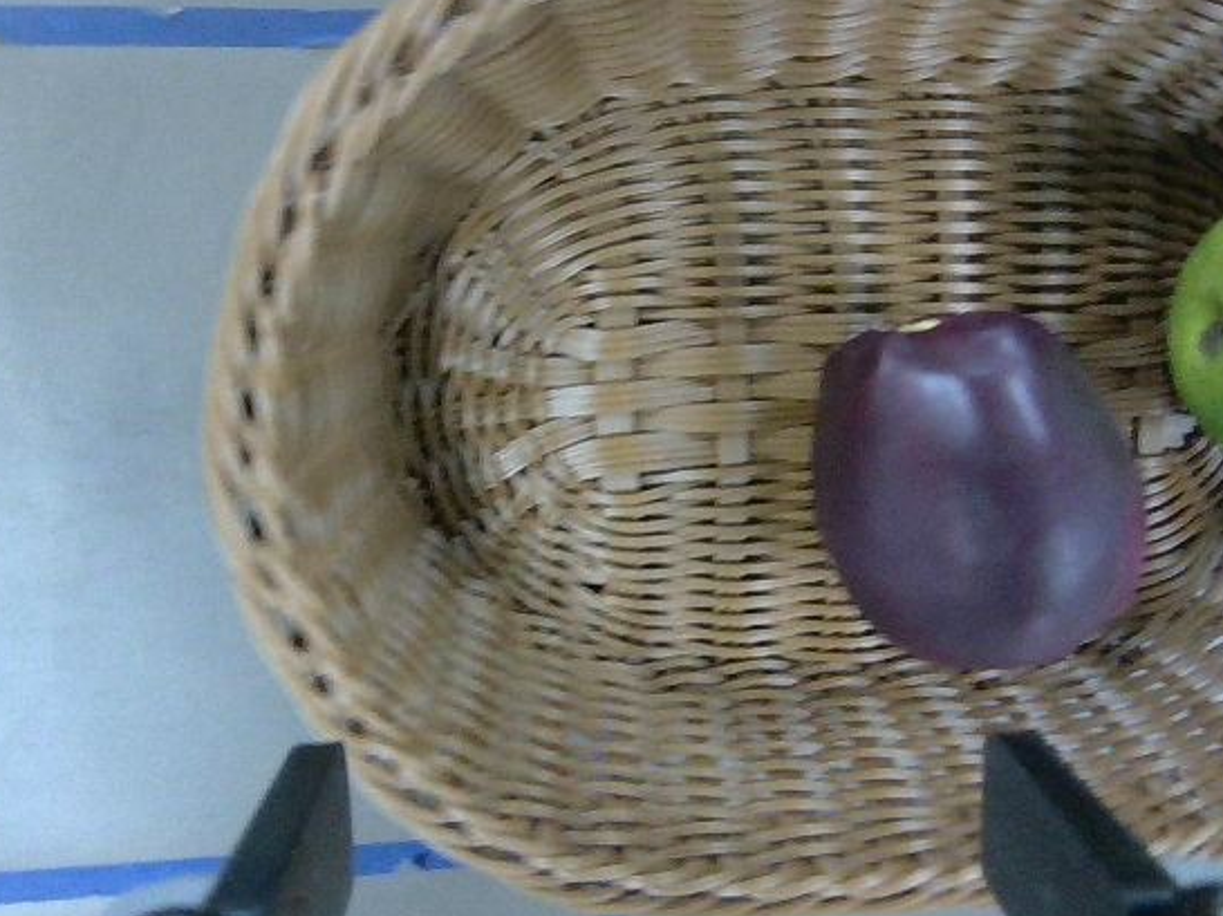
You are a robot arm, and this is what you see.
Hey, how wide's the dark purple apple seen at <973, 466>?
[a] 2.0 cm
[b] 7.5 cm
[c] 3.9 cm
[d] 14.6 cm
[b]
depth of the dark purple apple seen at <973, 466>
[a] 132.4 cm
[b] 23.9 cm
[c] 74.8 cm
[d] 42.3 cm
[b]
